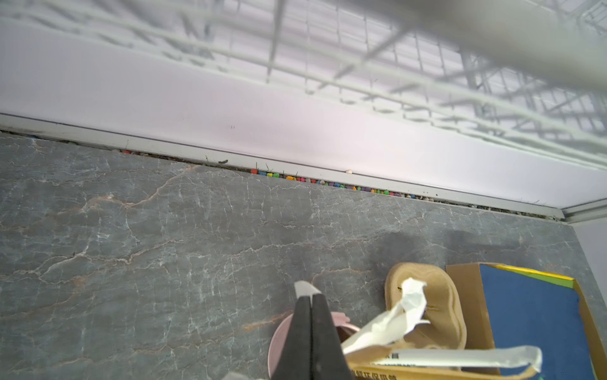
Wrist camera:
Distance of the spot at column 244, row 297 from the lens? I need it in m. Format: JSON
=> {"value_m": 0.269}
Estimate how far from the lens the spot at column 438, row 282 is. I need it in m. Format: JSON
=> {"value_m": 0.292}
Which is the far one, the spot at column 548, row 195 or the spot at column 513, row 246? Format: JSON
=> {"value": "spot at column 548, row 195"}
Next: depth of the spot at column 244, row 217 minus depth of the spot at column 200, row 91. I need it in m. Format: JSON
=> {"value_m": 0.055}
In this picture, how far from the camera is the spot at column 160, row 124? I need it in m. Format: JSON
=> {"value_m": 0.299}
